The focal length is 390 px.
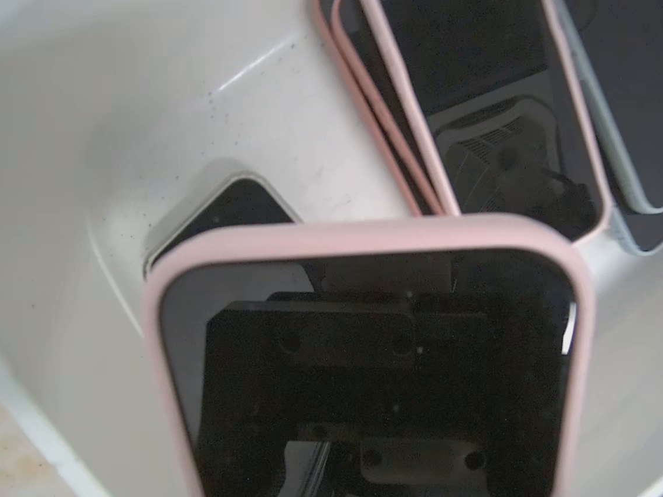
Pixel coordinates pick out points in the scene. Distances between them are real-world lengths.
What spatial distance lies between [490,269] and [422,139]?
0.118 m

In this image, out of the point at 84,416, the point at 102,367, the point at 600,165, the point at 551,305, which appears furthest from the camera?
the point at 600,165

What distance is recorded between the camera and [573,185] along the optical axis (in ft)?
0.588

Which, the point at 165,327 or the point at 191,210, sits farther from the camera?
the point at 191,210

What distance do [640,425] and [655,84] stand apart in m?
0.159

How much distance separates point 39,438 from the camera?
130mm

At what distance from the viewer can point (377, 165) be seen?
21.2cm

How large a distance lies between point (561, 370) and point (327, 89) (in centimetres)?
17.7

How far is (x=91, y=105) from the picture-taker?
6.72 inches

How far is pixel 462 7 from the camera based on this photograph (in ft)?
0.554

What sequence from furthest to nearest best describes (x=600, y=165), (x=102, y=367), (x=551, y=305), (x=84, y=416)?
(x=600, y=165), (x=102, y=367), (x=84, y=416), (x=551, y=305)

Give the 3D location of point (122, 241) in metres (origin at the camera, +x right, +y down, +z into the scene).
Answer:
(-0.098, -0.001, 0.199)

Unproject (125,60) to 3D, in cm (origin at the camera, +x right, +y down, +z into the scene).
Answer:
(-7.7, -6.5, 16.6)

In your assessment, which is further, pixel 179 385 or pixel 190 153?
pixel 190 153

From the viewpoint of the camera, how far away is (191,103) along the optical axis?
20.2 centimetres

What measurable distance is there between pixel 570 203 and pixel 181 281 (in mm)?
179

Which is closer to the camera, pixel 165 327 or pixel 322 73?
pixel 165 327

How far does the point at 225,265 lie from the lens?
68 mm

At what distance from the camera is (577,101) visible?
0.176 m

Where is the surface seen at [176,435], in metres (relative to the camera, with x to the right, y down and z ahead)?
(-0.028, 0.033, 0.072)

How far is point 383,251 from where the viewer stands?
0.065 meters

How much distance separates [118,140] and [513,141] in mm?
177

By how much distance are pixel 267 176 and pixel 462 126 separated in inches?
3.78
